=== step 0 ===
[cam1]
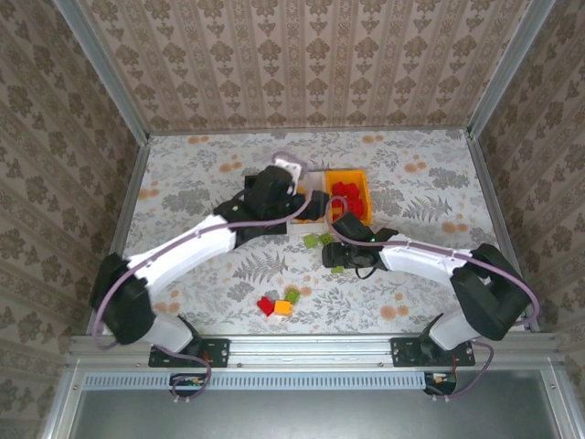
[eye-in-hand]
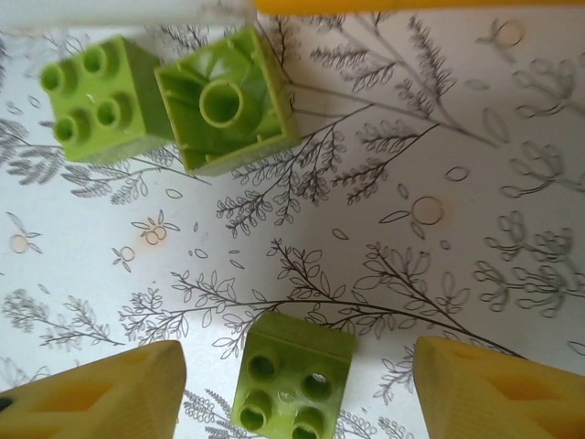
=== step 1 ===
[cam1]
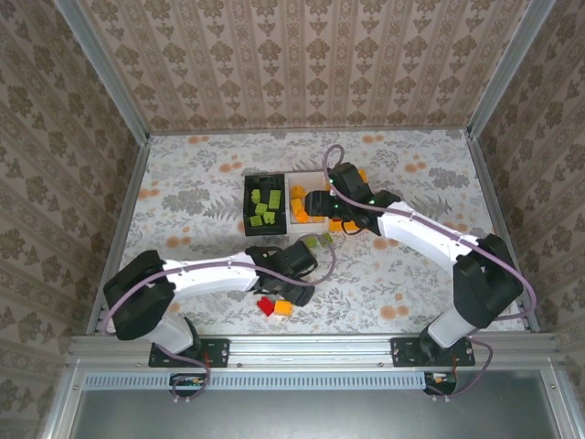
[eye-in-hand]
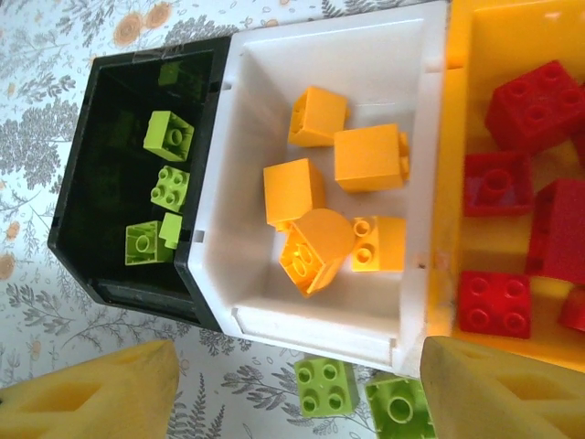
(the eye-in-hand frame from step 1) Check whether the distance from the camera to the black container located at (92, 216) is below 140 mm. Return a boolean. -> false
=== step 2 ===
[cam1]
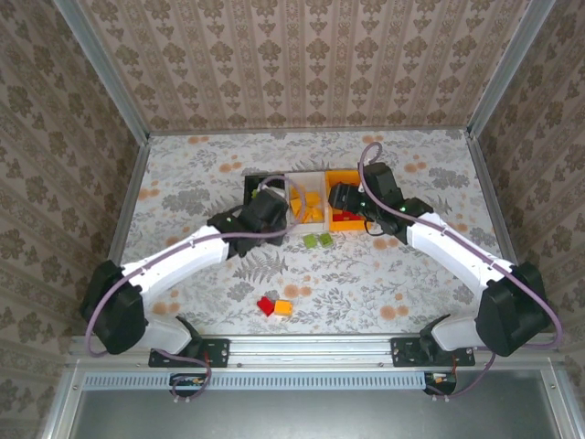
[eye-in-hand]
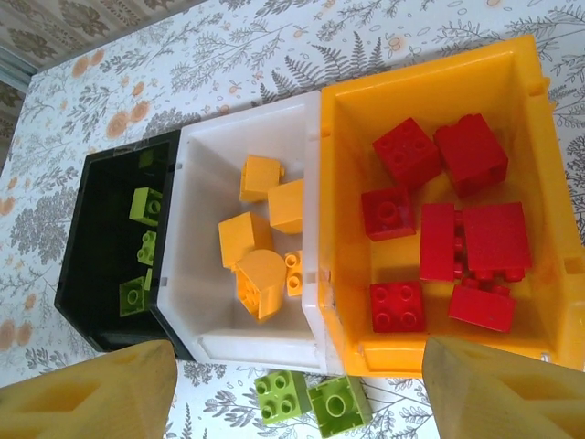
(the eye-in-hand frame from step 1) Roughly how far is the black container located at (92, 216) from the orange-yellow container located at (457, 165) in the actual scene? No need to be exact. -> 243 mm
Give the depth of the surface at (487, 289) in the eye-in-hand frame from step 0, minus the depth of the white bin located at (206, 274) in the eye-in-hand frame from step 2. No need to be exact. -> -172 mm
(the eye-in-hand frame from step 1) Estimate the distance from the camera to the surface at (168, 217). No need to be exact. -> 261 mm
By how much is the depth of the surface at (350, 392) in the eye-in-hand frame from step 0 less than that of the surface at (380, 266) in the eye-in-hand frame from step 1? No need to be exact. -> 81 mm
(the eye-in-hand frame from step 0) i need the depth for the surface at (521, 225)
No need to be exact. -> 104 mm
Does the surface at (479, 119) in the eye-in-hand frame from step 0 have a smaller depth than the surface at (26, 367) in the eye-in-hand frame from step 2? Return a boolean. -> true
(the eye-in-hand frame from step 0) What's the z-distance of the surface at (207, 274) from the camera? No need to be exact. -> 128 mm
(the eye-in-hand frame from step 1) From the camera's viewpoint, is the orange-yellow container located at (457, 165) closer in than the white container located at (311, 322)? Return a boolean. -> true
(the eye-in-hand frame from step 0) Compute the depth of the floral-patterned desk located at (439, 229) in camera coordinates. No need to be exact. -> 109 mm
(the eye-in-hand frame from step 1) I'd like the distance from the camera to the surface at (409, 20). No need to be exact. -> 171 mm
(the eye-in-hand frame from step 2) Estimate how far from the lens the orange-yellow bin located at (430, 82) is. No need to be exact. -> 210 mm
